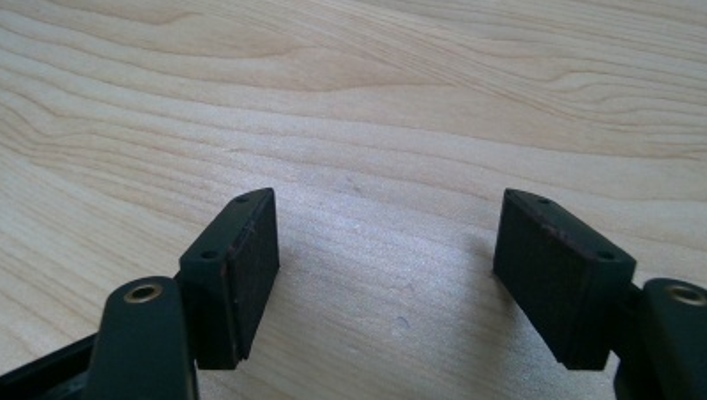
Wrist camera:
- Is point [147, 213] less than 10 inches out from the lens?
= Yes.
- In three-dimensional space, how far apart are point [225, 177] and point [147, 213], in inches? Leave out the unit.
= 1.0
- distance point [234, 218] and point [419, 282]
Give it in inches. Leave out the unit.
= 2.0
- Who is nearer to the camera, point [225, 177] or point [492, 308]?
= point [492, 308]
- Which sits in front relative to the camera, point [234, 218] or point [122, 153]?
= point [234, 218]
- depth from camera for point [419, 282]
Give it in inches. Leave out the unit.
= 4.0
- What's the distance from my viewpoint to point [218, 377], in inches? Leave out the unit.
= 3.6
